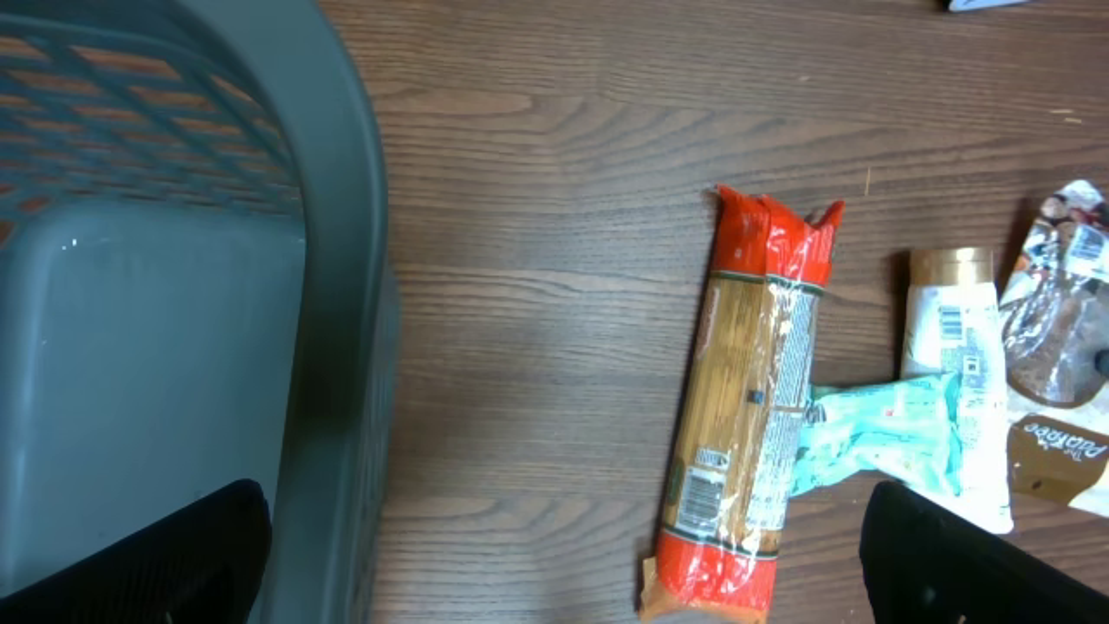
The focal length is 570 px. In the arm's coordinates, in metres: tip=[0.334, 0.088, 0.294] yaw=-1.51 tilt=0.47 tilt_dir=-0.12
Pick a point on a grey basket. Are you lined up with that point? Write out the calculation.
Grey basket: at (186, 113)
Spot straight below the gripper: (514, 363)
Error right in the image ≈ -0.120 m
Error up in the image ≈ 0.103 m
Image right, in the arm's axes = (cos(yaw), sin(yaw)) = (cos(-1.51), sin(-1.51)) = (0.061, -0.998)
Image up, in the arm's axes = (-sin(yaw), cos(yaw)) = (0.998, 0.061)
Move = error right · image right + error up · image up = -0.120 · (0.061, -0.998) + 0.103 · (0.998, 0.061) = (0.095, 0.126) m
New position = tip + move = (0.334, 0.088) + (0.095, 0.126) = (0.429, 0.214) m
Distance to move = √(0.095² + 0.126²) = 0.158 m
Lined up (within 0.02 m)? 0.158 ≥ 0.02, so no
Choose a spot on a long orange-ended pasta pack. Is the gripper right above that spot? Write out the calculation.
Long orange-ended pasta pack: at (711, 569)
Spot straight below the gripper: (514, 363)
Error right in the image ≈ 0.132 m
Error up in the image ≈ -0.135 m
Image right, in the arm's axes = (cos(yaw), sin(yaw)) = (cos(-1.51), sin(-1.51)) = (0.061, -0.998)
Image up, in the arm's axes = (-sin(yaw), cos(yaw)) = (0.998, 0.061)
Move = error right · image right + error up · image up = 0.132 · (0.061, -0.998) + (-0.135) · (0.998, 0.061) = (-0.127, -0.140) m
New position = tip + move = (0.334, 0.088) + (-0.127, -0.140) = (0.207, -0.052) m
Distance to move = √((-0.127)² + (-0.140)²) = 0.189 m
Lined up (within 0.02 m)? 0.189 ≥ 0.02, so no
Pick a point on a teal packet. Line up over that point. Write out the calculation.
Teal packet: at (879, 427)
Spot straight below the gripper: (514, 363)
Error right in the image ≈ 0.252 m
Error up in the image ≈ -0.041 m
Image right, in the arm's axes = (cos(yaw), sin(yaw)) = (cos(-1.51), sin(-1.51)) = (0.061, -0.998)
Image up, in the arm's axes = (-sin(yaw), cos(yaw)) = (0.998, 0.061)
Move = error right · image right + error up · image up = 0.252 · (0.061, -0.998) + (-0.041) · (0.998, 0.061) = (-0.026, -0.254) m
New position = tip + move = (0.334, 0.088) + (-0.026, -0.254) = (0.308, -0.166) m
Distance to move = √((-0.026)² + (-0.254)²) = 0.255 m
Lined up before the move (within 0.02 m)? 0.255 ≥ 0.02, so no
